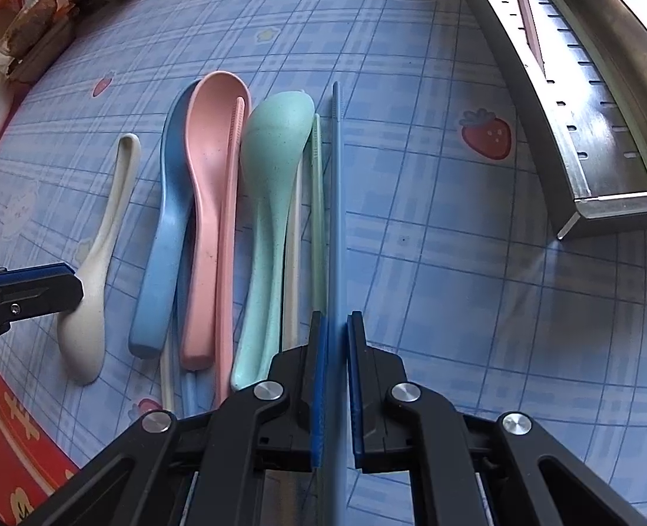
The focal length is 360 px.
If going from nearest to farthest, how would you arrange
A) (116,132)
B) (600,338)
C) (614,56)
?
(600,338) < (614,56) < (116,132)

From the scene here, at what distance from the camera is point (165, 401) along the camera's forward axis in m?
0.148

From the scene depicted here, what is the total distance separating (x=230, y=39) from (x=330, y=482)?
0.910 ft

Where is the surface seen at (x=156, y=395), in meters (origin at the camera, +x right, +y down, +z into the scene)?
(-0.080, 0.066, 0.154)

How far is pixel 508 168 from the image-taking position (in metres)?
0.142

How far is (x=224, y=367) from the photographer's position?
0.136m

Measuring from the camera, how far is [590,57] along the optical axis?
0.473ft

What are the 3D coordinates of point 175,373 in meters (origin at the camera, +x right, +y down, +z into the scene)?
(-0.069, 0.053, 0.154)

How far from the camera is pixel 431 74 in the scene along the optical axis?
16.9 cm

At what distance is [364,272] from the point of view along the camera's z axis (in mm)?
147

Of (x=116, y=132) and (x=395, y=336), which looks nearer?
(x=395, y=336)

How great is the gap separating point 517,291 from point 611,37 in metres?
0.169

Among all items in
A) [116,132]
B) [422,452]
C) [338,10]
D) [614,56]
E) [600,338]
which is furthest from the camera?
[116,132]

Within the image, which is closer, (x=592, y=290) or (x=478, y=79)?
(x=592, y=290)

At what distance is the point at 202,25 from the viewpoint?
0.810 ft

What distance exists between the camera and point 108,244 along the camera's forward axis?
184 mm

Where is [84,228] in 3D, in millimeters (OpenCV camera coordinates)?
(-161, -19, 205)

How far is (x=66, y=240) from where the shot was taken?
0.680ft

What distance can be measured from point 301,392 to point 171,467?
1.45 inches

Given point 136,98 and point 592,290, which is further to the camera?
point 136,98

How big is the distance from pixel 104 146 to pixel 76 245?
8.0 centimetres

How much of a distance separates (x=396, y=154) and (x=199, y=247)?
3.84 inches

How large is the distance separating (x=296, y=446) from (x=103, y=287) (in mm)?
160
